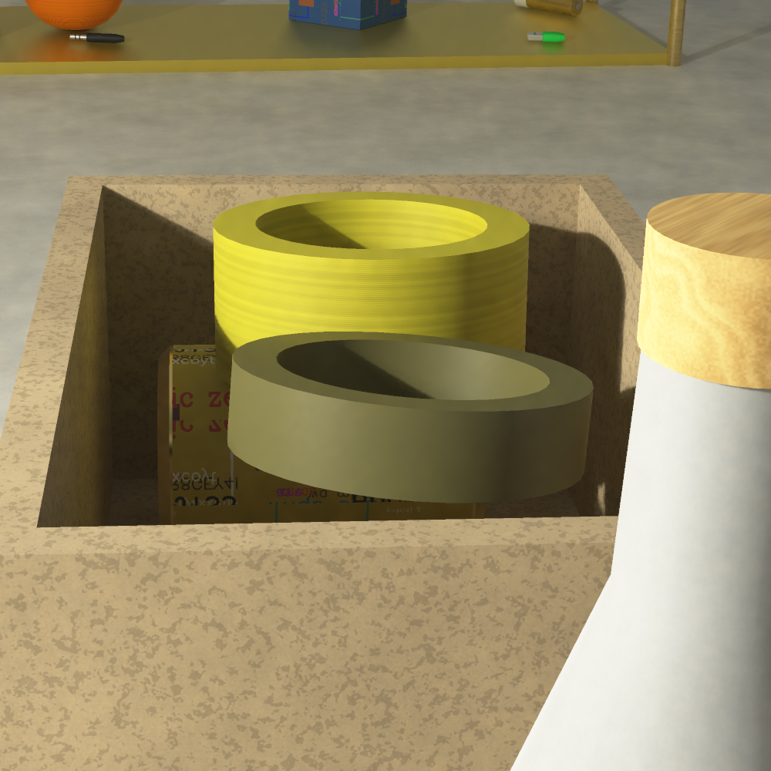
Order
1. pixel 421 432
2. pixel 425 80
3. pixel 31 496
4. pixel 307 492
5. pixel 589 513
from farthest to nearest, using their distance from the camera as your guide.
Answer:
pixel 425 80
pixel 589 513
pixel 307 492
pixel 421 432
pixel 31 496

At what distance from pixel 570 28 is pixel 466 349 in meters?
1.046

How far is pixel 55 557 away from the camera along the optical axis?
1.251 ft

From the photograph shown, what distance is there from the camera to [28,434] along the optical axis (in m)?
0.439

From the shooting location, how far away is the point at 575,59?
1.427 metres

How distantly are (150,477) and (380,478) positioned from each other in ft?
0.833

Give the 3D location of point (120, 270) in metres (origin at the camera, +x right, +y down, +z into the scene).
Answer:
(-0.097, -0.042, 0.658)

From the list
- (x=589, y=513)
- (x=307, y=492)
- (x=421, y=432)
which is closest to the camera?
(x=421, y=432)

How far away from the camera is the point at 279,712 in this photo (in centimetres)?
40.1

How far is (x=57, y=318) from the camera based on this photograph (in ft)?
1.692

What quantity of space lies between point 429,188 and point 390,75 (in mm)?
743

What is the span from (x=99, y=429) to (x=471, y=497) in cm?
19.7

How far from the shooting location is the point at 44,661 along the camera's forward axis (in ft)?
1.281

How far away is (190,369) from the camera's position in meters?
0.602

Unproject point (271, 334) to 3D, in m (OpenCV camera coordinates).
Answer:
(-0.035, -0.016, 0.555)

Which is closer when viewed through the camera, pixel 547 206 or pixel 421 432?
pixel 421 432

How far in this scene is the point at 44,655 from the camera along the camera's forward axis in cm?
39.0

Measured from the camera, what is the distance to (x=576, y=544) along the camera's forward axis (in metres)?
0.392

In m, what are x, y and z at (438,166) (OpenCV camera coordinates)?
(0.034, -0.139, 1.138)

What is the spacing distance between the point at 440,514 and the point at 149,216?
0.155 m

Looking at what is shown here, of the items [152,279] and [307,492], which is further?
[152,279]

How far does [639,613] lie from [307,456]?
0.727ft
